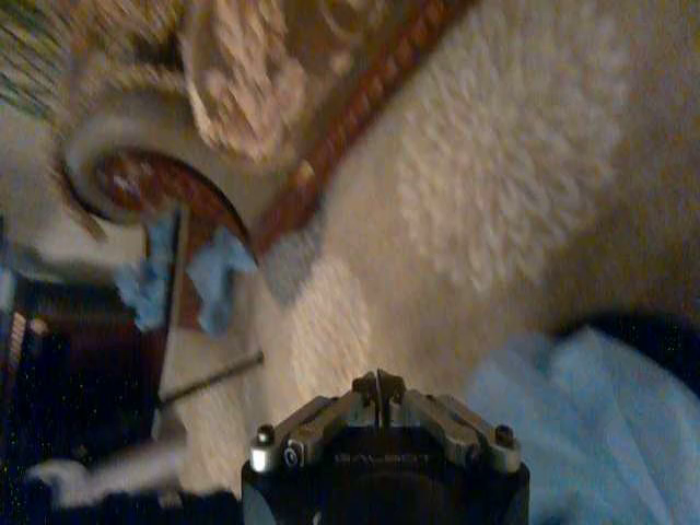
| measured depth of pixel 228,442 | 4.3 feet |
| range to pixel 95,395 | 5.9 feet |
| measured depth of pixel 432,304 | 2.5 feet |
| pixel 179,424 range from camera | 5.5 feet |
